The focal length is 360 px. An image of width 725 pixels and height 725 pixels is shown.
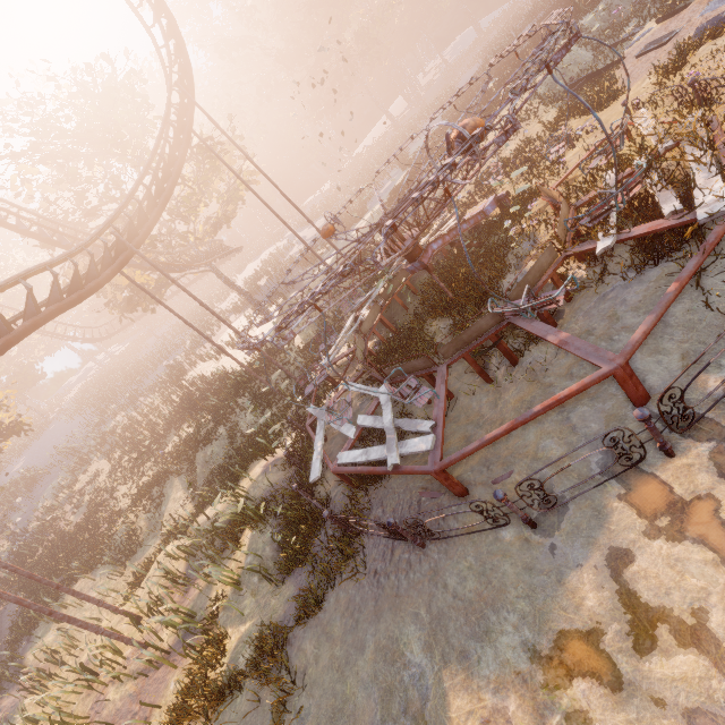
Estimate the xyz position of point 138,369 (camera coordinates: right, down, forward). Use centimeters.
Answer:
(-2795, 92, 4528)

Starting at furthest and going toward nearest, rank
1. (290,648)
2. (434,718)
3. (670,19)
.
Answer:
(670,19), (290,648), (434,718)

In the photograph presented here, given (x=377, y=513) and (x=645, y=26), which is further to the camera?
(x=645, y=26)

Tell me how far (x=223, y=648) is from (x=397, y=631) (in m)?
5.31

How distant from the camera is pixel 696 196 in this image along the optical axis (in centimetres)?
583

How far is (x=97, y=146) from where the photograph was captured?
71.5 feet

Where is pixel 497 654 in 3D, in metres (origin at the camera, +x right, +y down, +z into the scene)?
(1.71, 3.69, 4.58)

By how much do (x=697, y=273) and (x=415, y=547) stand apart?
643 cm

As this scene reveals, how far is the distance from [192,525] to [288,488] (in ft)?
19.9

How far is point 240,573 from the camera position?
1045 centimetres

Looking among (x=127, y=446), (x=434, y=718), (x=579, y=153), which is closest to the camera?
(x=434, y=718)

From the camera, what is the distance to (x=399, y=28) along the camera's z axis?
72.2 metres

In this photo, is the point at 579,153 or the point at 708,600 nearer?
the point at 708,600

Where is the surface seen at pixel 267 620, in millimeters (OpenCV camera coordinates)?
(-2130, 5804, 8164)

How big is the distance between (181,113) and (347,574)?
20688 millimetres

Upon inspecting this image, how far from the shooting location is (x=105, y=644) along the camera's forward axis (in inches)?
442

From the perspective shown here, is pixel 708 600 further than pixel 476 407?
No

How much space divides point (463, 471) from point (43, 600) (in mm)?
23273

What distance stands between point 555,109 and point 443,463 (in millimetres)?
17882

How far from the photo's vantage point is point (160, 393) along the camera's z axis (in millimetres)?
33094

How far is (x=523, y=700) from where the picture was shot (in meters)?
4.09

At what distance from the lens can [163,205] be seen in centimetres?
1594

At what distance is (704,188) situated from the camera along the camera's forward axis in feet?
18.6
